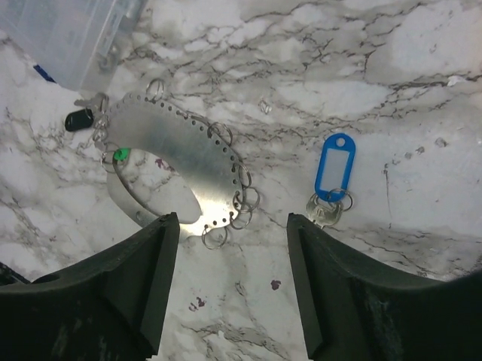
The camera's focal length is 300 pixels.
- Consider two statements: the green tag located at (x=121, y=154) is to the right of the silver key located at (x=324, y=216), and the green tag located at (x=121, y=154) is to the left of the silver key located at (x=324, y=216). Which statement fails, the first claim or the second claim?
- the first claim
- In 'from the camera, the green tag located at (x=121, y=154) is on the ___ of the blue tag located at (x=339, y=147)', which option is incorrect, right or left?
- right
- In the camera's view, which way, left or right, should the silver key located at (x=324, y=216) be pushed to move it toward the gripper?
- left
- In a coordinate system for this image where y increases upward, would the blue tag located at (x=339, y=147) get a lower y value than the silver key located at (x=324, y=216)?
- no
